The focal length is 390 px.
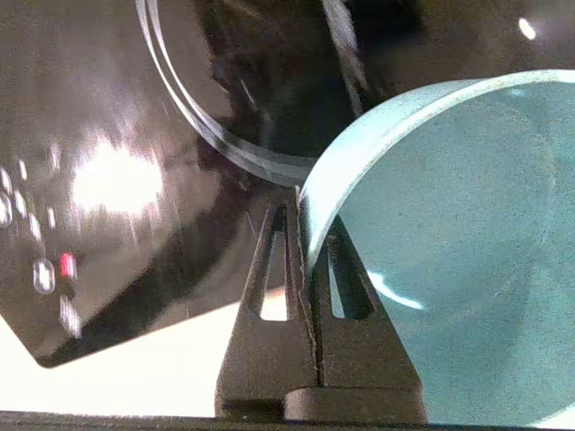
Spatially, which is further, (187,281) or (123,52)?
(187,281)

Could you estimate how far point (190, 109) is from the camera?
20.7 cm

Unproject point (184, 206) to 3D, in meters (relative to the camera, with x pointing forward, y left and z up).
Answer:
(0.226, 0.061, 0.005)

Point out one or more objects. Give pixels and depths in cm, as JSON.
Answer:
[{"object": "light blue bowl", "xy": [477, 252], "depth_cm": 17.5}, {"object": "black cooktop", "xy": [58, 179], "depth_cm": 21.1}]

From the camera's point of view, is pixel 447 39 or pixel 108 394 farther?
pixel 108 394

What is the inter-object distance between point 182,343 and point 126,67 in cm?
17.9

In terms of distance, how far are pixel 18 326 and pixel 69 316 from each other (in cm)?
3.4

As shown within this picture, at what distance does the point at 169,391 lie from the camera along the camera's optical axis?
277 millimetres

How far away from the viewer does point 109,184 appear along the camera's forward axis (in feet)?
0.708

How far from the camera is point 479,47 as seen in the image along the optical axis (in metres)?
0.216

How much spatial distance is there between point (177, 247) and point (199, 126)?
75 mm

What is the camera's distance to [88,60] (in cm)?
19.1

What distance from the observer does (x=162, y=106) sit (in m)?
0.204

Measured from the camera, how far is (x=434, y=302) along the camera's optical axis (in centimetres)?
18.1

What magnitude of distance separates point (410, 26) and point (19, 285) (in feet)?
0.897

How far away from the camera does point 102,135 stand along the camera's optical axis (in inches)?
8.09

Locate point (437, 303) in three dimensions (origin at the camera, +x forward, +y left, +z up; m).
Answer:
(0.181, -0.068, -0.040)
